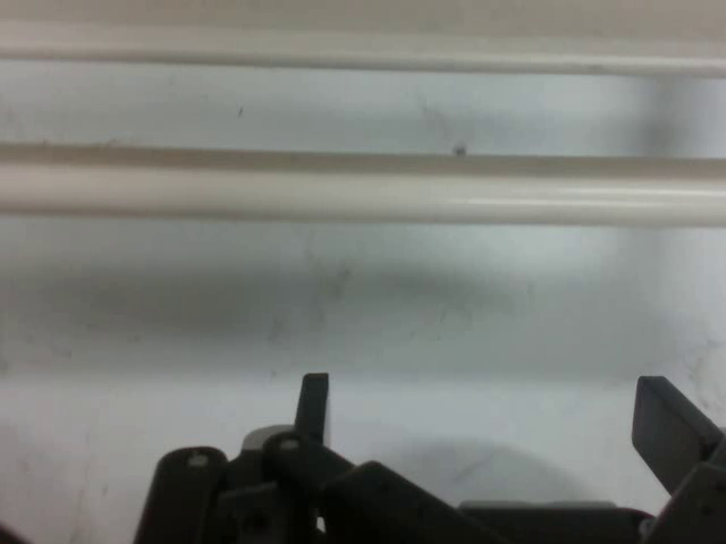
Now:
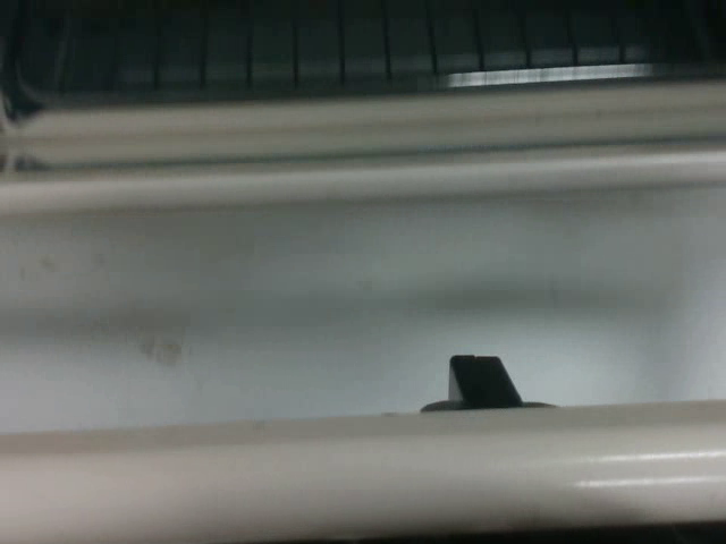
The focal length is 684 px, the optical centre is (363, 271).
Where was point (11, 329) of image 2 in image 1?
out of view
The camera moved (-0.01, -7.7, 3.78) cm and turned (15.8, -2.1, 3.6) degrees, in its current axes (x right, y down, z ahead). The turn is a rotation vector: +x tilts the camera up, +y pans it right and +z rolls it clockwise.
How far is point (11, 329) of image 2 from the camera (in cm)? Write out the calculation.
Match in image 1: out of view, so can't triangulate
Depth ≈ 32.7 cm
